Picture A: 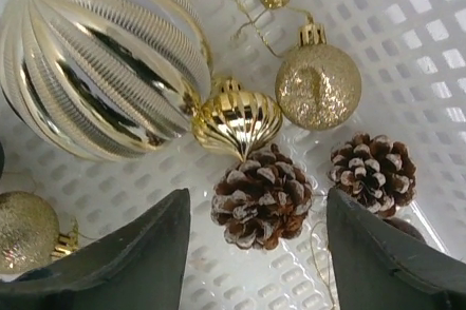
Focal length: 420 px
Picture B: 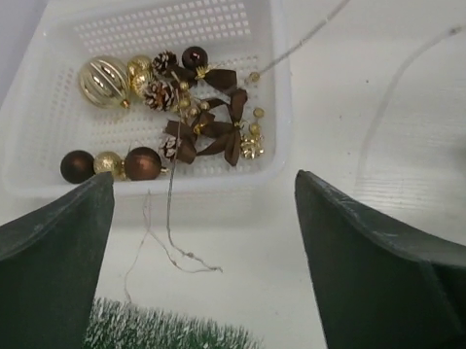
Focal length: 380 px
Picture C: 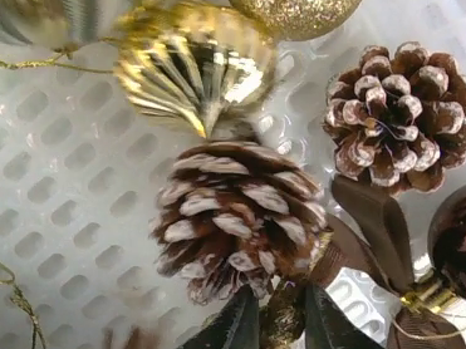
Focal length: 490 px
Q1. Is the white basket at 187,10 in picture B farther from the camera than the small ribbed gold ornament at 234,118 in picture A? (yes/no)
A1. yes

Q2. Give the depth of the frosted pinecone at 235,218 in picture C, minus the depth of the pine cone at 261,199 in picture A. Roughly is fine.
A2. -0.06 m

